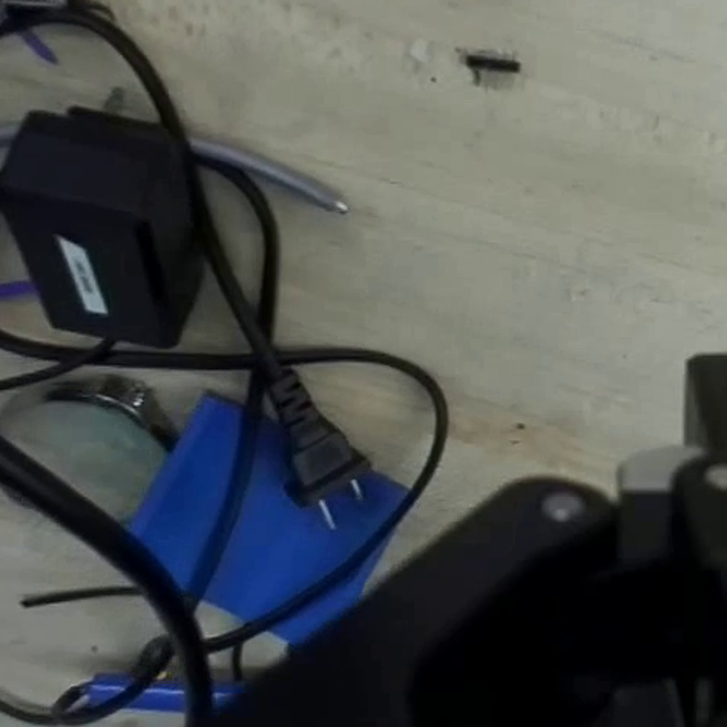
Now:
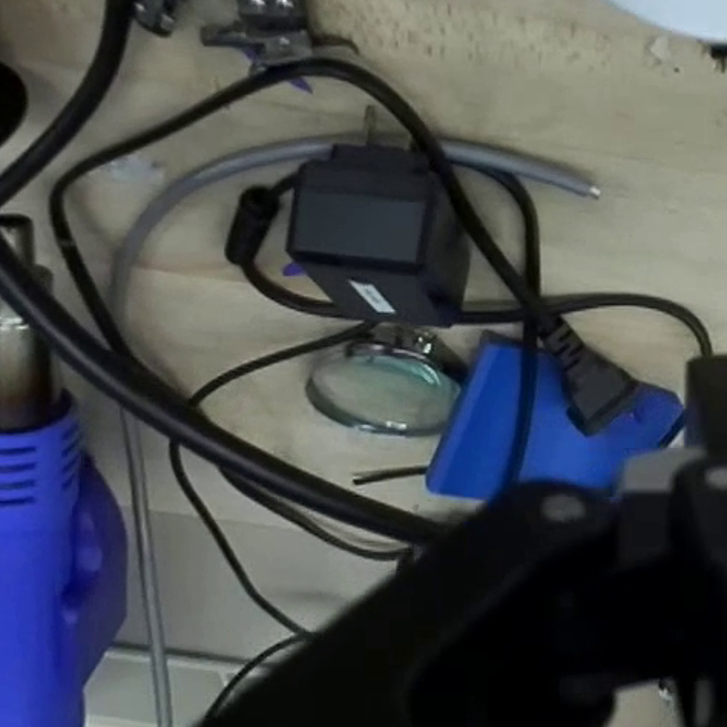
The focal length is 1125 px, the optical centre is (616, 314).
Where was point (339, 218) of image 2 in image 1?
[70, 158]
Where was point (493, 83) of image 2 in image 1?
[250, 76]
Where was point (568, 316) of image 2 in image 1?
[299, 368]
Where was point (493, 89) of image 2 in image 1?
[249, 84]
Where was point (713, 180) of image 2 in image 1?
[461, 212]
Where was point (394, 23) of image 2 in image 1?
out of view
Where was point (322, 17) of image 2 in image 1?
out of view
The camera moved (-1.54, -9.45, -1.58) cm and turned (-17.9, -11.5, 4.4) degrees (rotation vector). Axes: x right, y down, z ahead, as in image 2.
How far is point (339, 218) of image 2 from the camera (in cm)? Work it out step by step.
Match in image 1: (70, 158)
Lens distortion: small
Corrected for the turn = (70, 158) rotated by (17.9, 11.5, -4.4) degrees = (270, -166)
Disparity in y = -166 − 218 = -384 px
Pixels from centre = -166 − 314 = -480 px
Depth = (focal length × move down − pixels from centre × move ahead) / disparity = (1125 × (-9.45) − (-480) × (-1.58)) / (-384) = (-10631.25 − 758.4) / (-384) = -11389.65 / (-384) = 29.7 cm
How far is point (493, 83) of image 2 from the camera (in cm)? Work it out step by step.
Match in image 1: (250, 76)
Lens distortion: small
Corrected for the turn = (250, 76) rotated by (17.9, 11.5, -4.4) degrees = (428, -285)
Disparity in y = -285 − 83 = -368 px
Pixels from centre = -285 − 314 = -599 px
Depth = (focal length × move down − pixels from centre × move ahead) / disparity = (1125 × (-9.45) − (-599) × (-1.58)) / (-368) = (-10631.25 − 946.42) / (-368) = -11577.67 / (-368) = 31.5 cm
